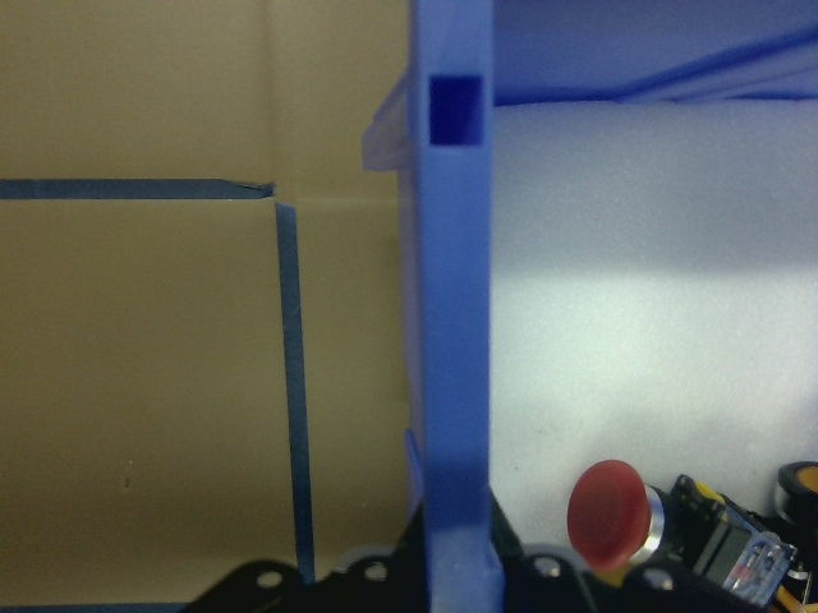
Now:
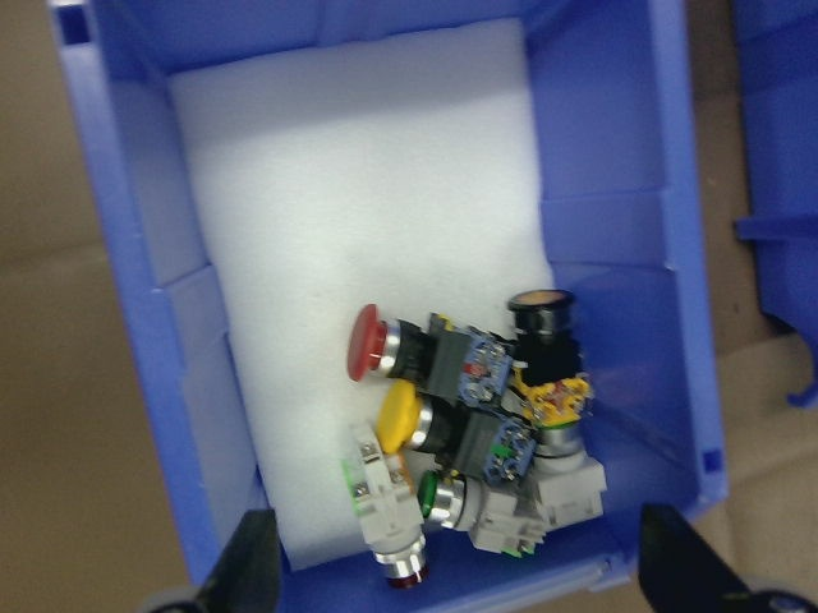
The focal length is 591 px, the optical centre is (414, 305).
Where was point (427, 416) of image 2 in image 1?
out of view
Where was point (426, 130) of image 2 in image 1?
out of view
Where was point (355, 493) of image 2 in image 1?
out of view
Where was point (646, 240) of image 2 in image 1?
out of view
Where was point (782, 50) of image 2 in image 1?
out of view
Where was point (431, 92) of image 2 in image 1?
out of view
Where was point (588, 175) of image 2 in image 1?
out of view
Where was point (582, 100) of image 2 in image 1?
out of view
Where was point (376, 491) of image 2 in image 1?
out of view
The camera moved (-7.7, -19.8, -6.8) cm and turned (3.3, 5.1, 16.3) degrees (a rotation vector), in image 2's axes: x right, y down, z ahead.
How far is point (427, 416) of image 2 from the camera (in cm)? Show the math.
Same point in image 1: out of view, so can't triangulate
Estimated depth ≈ 28.6 cm
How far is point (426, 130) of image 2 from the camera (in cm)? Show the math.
Same point in image 1: out of view, so can't triangulate
Estimated depth ≈ 30.7 cm
